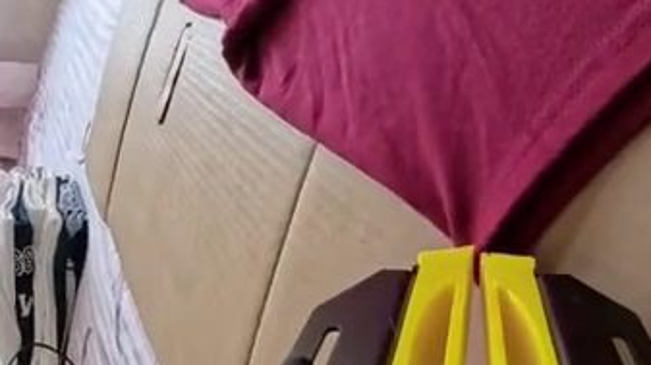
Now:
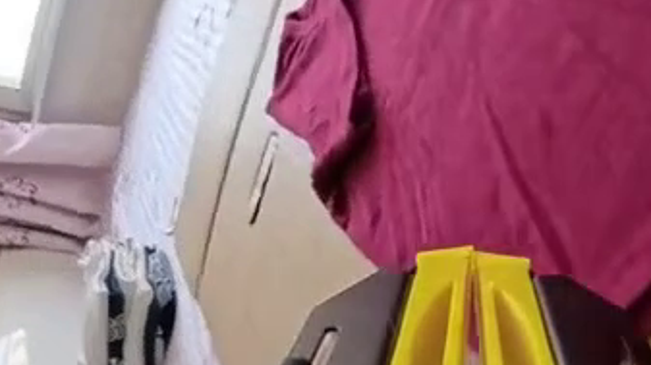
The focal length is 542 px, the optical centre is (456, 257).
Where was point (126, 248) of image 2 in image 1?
[36, 177]
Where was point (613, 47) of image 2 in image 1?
out of view
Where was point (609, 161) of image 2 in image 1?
out of view
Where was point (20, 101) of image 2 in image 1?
out of view
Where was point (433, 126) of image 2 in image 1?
out of view
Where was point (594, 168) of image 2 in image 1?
out of view
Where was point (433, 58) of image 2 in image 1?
out of view
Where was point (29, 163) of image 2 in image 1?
out of view
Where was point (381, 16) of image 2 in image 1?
out of view
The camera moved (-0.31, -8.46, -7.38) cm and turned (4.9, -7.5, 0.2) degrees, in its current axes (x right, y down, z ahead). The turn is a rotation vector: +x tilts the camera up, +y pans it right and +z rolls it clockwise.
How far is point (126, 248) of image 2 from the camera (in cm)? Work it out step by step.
Match in image 1: (36, 177)
Lens distortion: too large to triangulate
Depth by eye ≈ 164.4 cm
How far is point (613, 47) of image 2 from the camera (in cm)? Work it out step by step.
Match in image 1: out of view, so can't triangulate
Depth by eye ≈ 37.6 cm
